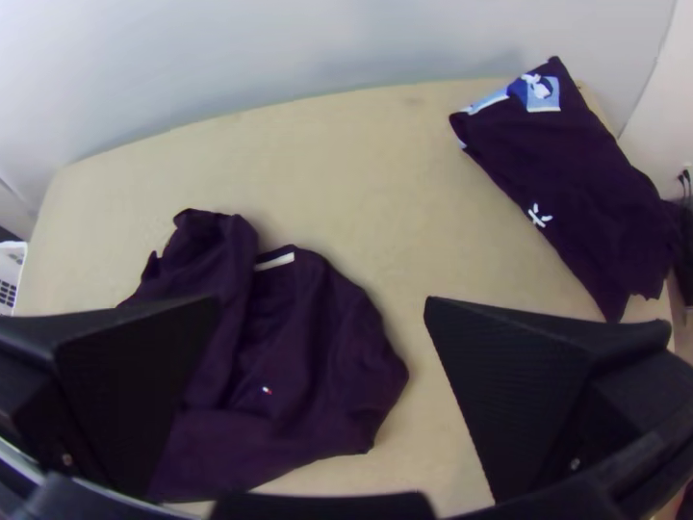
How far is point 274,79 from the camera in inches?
18.93

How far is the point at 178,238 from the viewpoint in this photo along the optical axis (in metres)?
0.364

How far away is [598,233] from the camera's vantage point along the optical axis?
254 mm

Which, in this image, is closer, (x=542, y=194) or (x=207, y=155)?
(x=542, y=194)

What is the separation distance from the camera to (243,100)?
515 mm

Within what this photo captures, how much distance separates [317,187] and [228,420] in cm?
29.7

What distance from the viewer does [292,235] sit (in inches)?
15.54

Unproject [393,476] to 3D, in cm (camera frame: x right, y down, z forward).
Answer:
(5.0, 22.2, 28.2)

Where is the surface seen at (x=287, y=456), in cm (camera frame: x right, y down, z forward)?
(-5.3, 19.5, 27.9)

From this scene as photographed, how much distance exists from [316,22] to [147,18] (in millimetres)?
263

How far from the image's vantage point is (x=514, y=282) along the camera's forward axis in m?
0.323

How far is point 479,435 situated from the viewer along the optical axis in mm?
77

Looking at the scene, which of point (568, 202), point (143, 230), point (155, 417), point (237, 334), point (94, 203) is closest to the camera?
point (155, 417)

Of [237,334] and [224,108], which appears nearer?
[237,334]

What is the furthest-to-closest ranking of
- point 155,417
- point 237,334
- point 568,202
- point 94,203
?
1. point 94,203
2. point 237,334
3. point 568,202
4. point 155,417

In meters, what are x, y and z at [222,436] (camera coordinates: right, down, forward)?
(-0.128, 0.195, 0.302)

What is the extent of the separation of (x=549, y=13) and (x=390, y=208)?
16.70 inches

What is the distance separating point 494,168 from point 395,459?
0.328m

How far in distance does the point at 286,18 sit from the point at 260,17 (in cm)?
3.8

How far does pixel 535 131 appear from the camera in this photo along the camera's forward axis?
0.973 feet

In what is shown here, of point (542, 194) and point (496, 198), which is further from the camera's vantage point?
point (496, 198)

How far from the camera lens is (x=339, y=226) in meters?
0.386
